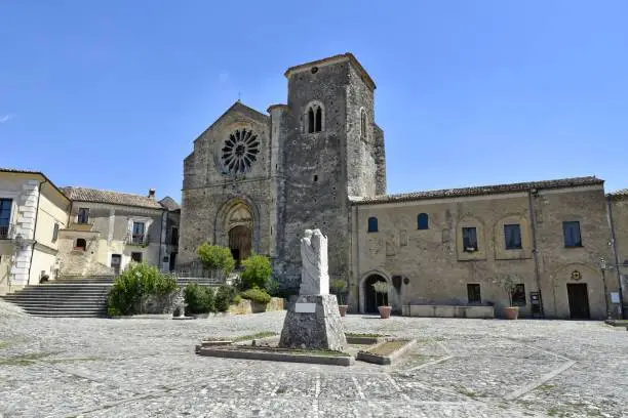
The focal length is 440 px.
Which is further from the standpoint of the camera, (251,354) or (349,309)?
(349,309)

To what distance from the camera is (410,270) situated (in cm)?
2855

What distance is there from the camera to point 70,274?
3144 centimetres

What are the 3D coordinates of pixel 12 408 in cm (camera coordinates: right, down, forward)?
(-383, 254, 564)

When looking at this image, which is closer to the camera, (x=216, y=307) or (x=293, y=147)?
(x=216, y=307)

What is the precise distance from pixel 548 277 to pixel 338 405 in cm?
2338

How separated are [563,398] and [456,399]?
158 cm

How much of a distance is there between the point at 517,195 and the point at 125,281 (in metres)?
22.6

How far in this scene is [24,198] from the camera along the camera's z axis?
25844 mm

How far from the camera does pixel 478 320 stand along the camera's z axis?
2300cm

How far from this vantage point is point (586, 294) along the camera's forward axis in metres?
24.4

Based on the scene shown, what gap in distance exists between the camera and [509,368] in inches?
344

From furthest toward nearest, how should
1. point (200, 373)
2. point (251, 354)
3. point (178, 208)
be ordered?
point (178, 208) > point (251, 354) > point (200, 373)

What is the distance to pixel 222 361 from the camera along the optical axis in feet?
30.7

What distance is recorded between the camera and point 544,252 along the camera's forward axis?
25.5 metres

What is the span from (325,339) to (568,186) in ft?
69.6

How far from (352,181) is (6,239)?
21.9 m

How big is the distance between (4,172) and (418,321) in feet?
80.6

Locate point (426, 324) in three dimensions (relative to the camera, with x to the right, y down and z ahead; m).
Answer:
(5.08, 5.22, 20.02)

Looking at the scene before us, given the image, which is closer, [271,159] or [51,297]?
[51,297]

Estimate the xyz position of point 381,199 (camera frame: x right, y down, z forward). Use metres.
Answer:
(4.58, -0.66, 30.19)

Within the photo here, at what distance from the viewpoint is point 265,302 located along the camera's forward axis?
1093 inches

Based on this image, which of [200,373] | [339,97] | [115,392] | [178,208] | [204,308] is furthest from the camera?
[178,208]
